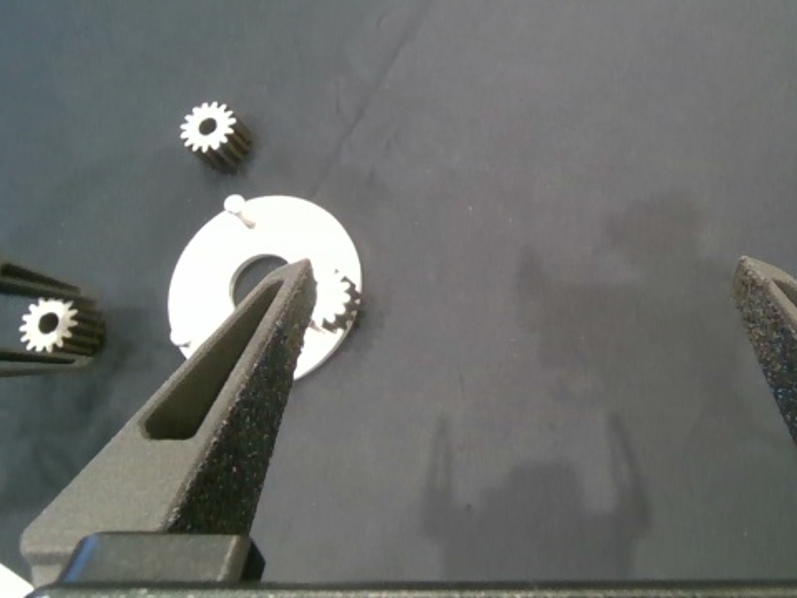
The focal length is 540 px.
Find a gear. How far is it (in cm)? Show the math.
Position in the image: (218, 138)
Edge pixels: (200, 156), (235, 116)
Apparent span = √((235 − 200)² + (156 − 116)²) = 53 px
Actual span ≈ 4.0 cm
Distance = focal length × actual span ÷ apparent span = 540 × 4.0 ÷ 53 = 40.8 cm
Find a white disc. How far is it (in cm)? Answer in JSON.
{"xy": [276, 225], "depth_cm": 38.8}
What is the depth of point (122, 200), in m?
0.421
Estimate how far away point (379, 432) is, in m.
0.350
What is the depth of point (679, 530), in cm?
31.5
